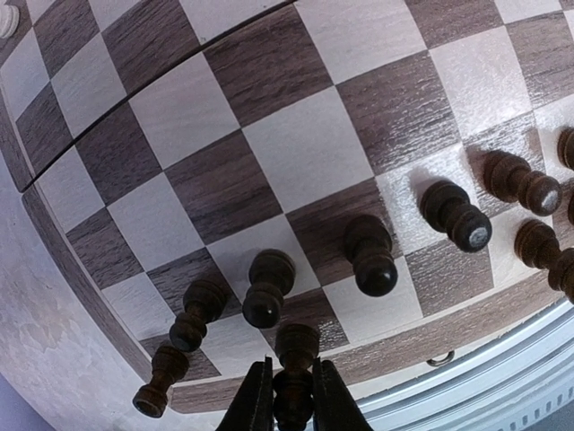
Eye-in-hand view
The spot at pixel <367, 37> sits 0.079 m from the camera.
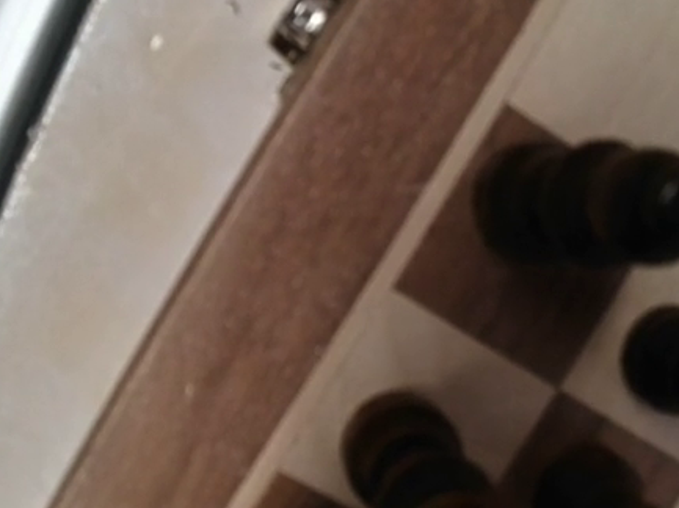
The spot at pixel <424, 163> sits 0.110 m from the camera.
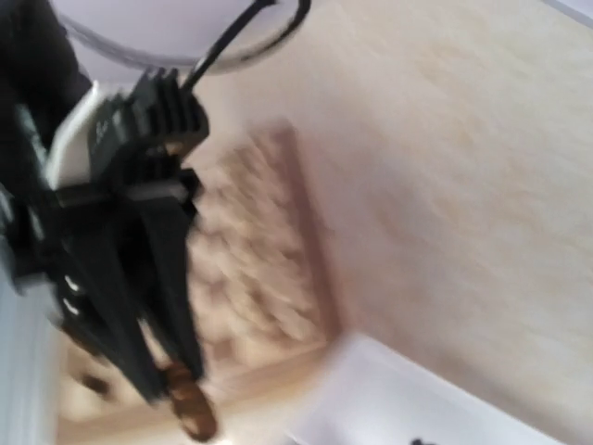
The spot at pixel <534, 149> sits 0.389 m from the camera.
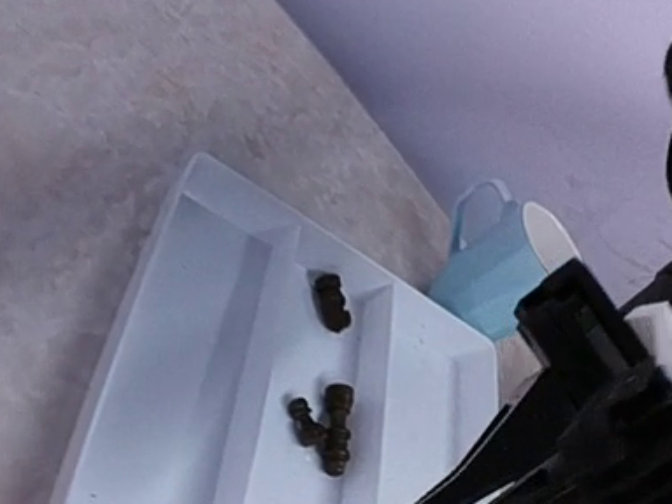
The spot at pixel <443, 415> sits 0.433 m from the camera.
